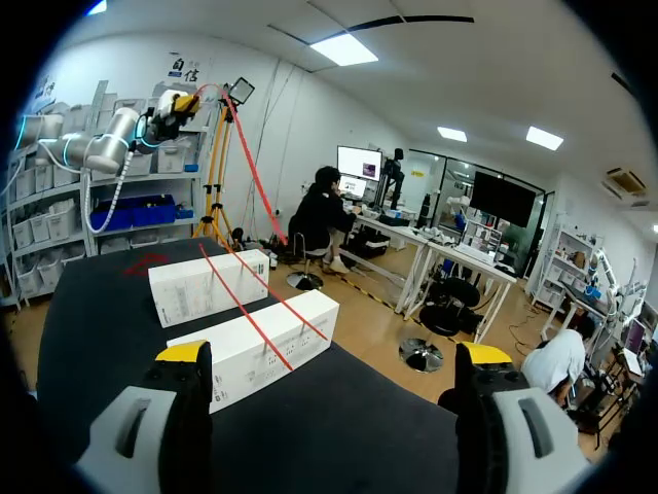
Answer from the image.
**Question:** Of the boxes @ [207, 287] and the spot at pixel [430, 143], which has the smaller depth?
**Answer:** the boxes @ [207, 287]

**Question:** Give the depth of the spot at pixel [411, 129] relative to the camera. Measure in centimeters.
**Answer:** 436.5 cm

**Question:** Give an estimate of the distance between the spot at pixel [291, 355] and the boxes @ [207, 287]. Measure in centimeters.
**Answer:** 22.3 cm

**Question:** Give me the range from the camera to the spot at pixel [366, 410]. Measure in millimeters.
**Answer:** 280 mm

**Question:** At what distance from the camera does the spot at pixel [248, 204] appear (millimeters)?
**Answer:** 2614 mm

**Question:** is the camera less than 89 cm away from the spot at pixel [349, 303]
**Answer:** nope

